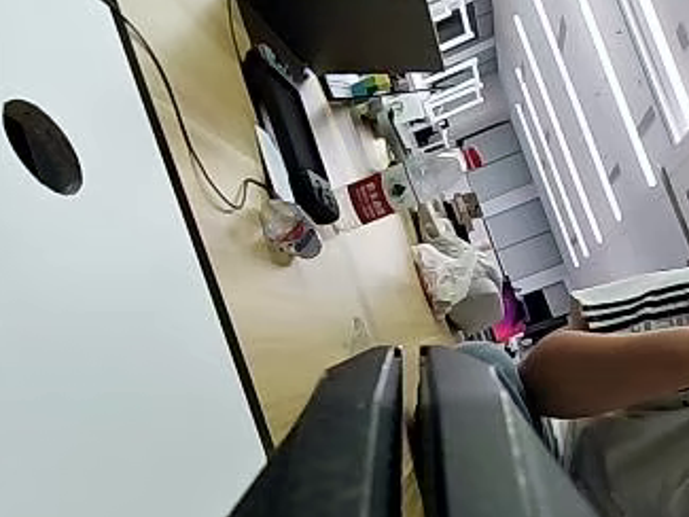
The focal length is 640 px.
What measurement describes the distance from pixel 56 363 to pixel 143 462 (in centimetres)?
6.3

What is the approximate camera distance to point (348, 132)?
130.8 cm

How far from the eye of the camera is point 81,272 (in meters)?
0.333

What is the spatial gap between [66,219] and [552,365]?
648 mm

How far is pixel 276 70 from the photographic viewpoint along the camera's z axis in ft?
2.528

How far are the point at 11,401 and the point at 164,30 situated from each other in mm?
401

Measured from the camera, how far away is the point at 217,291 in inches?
18.55

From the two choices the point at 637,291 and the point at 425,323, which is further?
the point at 425,323

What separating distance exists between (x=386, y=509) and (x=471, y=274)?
1.537 meters

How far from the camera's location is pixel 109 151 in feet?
1.331

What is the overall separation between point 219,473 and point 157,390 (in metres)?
0.063

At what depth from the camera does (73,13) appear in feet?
1.438

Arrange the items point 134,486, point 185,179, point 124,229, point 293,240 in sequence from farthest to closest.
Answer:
1. point 293,240
2. point 185,179
3. point 124,229
4. point 134,486

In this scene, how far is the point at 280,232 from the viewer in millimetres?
614

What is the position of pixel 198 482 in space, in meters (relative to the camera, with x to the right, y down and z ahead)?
(-0.078, 0.120, 0.346)

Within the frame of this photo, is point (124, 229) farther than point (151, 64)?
No

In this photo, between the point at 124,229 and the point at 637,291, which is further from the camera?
the point at 637,291

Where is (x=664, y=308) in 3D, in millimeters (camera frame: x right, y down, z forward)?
(438, 67, 836)

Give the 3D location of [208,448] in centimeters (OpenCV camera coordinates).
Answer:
(-7.7, 10.8, 36.8)

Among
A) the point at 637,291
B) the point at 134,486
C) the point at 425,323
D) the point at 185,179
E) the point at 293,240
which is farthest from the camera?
the point at 425,323

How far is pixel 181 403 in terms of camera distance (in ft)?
1.190

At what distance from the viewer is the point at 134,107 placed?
0.462 m
